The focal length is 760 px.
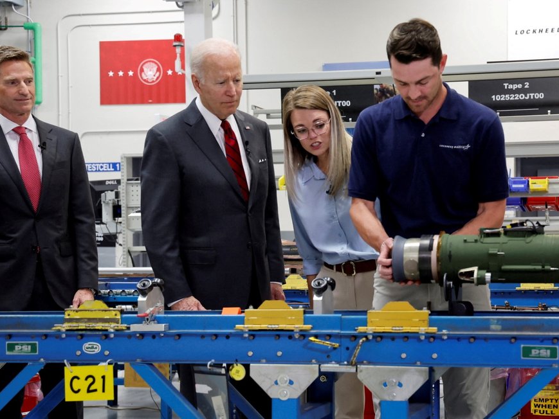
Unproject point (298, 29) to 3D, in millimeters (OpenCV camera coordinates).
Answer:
(224, -2158, 9083)

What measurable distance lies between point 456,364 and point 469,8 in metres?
7.54

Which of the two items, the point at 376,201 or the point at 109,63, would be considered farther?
the point at 109,63

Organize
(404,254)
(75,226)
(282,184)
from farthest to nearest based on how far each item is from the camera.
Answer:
1. (282,184)
2. (75,226)
3. (404,254)

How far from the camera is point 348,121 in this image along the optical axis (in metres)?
5.10

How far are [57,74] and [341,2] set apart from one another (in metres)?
3.87

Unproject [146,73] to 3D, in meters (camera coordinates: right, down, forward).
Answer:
(-1.69, -1.73, 9.67)

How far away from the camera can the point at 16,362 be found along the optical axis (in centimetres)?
204

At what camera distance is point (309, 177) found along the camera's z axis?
288cm

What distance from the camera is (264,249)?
260cm

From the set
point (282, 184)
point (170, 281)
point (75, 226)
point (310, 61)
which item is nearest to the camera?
point (170, 281)

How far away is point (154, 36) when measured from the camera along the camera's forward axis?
9.73 m

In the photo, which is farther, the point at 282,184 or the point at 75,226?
the point at 282,184

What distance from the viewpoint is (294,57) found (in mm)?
9108

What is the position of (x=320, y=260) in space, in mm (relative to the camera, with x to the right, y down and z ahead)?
(157, 198, 2931)

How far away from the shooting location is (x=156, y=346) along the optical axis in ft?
6.42

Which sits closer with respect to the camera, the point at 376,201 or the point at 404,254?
the point at 404,254

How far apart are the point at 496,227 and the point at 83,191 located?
1.51 metres

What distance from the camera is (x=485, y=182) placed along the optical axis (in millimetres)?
2171

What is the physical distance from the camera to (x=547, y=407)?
3544mm

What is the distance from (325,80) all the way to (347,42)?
461 cm

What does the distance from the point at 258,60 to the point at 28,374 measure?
298 inches

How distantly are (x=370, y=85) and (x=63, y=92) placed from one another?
6.05 m
